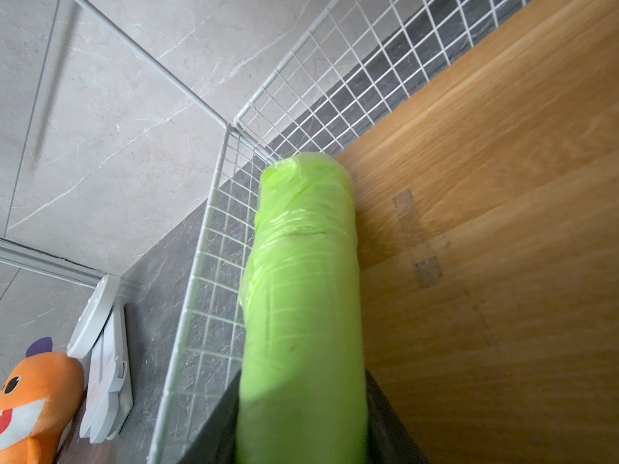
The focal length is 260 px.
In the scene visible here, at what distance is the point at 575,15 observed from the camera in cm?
11.3

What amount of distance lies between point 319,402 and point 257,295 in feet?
0.117

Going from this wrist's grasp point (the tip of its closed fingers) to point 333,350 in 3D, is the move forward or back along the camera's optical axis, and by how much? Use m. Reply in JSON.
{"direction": "back", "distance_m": 0.021}

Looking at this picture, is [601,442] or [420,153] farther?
[420,153]

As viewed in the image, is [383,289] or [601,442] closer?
[601,442]

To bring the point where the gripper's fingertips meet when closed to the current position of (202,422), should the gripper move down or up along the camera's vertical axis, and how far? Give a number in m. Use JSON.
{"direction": "down", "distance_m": 0.083}

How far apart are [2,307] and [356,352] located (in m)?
0.837

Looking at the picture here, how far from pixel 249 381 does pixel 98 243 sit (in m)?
0.667

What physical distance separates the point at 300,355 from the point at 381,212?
0.307ft

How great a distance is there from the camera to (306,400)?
2.62 inches

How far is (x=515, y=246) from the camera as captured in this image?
9.5 centimetres

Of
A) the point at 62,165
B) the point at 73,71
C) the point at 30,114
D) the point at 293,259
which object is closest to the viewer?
the point at 293,259

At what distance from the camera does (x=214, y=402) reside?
0.630 ft

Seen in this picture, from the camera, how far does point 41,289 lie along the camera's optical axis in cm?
60.9

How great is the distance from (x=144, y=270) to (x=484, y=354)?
1.802 ft

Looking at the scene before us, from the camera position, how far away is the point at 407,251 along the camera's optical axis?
0.124 metres

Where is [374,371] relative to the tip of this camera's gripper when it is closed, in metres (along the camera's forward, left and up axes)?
(0.018, -0.028, -0.006)

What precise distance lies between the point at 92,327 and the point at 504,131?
1.766 feet

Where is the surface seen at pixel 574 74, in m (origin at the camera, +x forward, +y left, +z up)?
(0.104, -0.105, 0.058)

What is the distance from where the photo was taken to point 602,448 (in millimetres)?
67

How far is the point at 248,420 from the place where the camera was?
69mm

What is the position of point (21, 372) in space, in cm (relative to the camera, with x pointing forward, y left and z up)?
(39.0, 43.8, -20.1)

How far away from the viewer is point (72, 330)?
623 millimetres

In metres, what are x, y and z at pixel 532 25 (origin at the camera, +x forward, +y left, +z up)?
(0.126, -0.107, 0.092)

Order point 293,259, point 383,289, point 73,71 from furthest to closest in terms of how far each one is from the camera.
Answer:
point 73,71 > point 383,289 > point 293,259

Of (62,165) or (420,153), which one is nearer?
(420,153)

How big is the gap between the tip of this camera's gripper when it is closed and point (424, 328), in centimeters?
5.1
